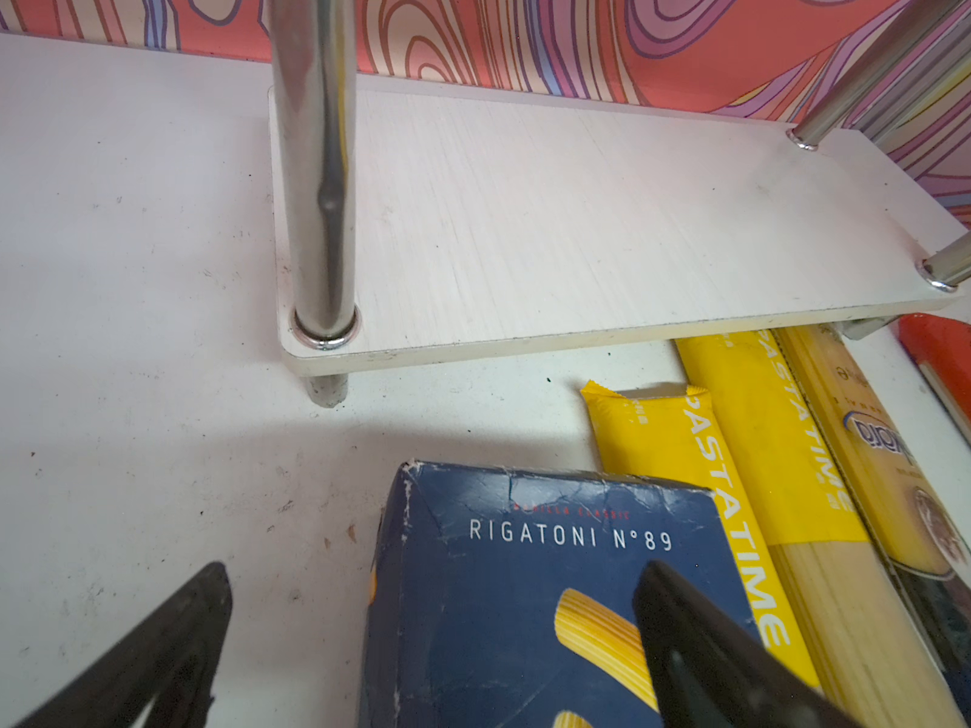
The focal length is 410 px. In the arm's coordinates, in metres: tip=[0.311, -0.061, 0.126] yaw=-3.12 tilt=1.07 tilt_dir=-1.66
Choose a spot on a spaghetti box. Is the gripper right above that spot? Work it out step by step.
Spaghetti box: at (510, 554)
Spot straight below the gripper: (398, 608)
Gap right in the picture ≈ 0.041 m
Gap up in the picture ≈ 0.016 m
Picture right, in the arm's axes = (cos(yaw), sin(yaw)) = (cos(-3.12), sin(-3.12)) = (-1.000, -0.022)
Picture up, in the arm's axes = (-sin(yaw), cos(yaw)) = (0.022, -1.000)
Move = gap right × picture right + gap up × picture up = 0.041 × (-1.000, -0.022) + 0.016 × (0.022, -1.000) = (-0.041, -0.017) m
Target = tip + move = (0.311, -0.061) + (-0.041, -0.017) = (0.270, -0.078) m
Length of the move = √((-0.041)² + (-0.017)²) = 0.044 m
Lined up (within 0.02 m)? 0.044 ≥ 0.02, so no
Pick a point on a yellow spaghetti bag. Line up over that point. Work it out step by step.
Yellow spaghetti bag: at (659, 438)
Spot straight below the gripper: (398, 608)
Gap right in the picture ≈ 0.156 m
Gap up in the picture ≈ 0.084 m
Picture right, in the arm's axes = (cos(yaw), sin(yaw)) = (cos(-3.12), sin(-3.12)) = (-1.000, -0.022)
Picture up, in the arm's axes = (-sin(yaw), cos(yaw)) = (0.022, -1.000)
Move = gap right × picture right + gap up × picture up = 0.156 × (-1.000, -0.022) + 0.084 × (0.022, -1.000) = (-0.154, -0.087) m
Target = tip + move = (0.311, -0.061) + (-0.154, -0.087) = (0.157, -0.148) m
Length of the move = √((-0.154)² + (-0.087)²) = 0.177 m
Lined up before moving (within 0.02 m)? 0.177 ≥ 0.02, so no
